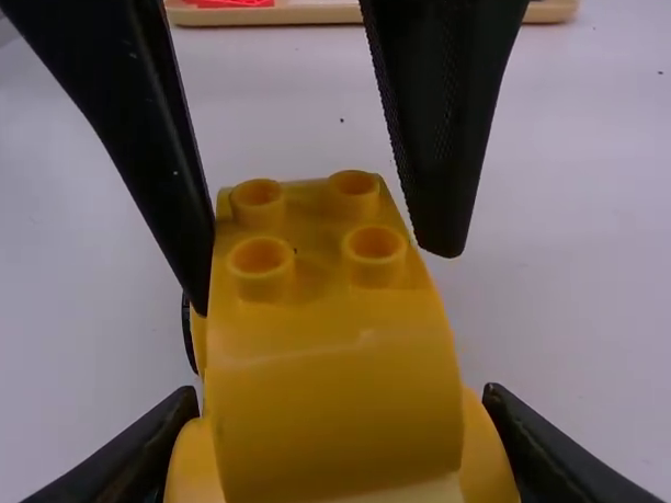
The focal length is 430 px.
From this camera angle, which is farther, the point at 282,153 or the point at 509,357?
the point at 282,153

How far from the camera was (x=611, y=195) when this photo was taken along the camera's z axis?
0.591 ft

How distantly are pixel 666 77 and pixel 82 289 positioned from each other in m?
0.358

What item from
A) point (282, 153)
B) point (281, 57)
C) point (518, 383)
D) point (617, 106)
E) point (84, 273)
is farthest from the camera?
point (281, 57)

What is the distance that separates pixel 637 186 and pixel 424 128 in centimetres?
16.1

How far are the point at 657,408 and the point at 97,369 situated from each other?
0.496 feet

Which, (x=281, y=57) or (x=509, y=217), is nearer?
(x=509, y=217)

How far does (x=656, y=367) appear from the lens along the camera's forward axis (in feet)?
0.386

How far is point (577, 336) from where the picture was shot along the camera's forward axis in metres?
0.126

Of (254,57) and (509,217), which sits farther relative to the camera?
(254,57)

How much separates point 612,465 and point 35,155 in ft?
0.861

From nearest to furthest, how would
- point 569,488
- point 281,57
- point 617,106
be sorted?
point 569,488, point 617,106, point 281,57

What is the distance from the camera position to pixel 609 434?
0.104 meters

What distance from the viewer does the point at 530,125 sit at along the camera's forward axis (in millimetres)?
230

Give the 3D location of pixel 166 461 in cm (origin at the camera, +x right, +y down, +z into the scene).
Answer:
(-3.0, 3.7, 7.5)

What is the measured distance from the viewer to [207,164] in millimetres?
204

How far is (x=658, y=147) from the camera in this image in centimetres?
21.1

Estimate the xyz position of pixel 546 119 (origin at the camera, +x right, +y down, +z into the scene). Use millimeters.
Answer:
(117, -73, 235)

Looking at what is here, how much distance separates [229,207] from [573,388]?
0.101m

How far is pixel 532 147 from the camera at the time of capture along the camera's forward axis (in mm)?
212

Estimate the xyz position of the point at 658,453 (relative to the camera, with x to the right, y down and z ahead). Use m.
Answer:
(0.077, 0.048, 0.101)

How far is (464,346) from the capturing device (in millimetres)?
124

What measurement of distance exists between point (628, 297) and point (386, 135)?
0.133m
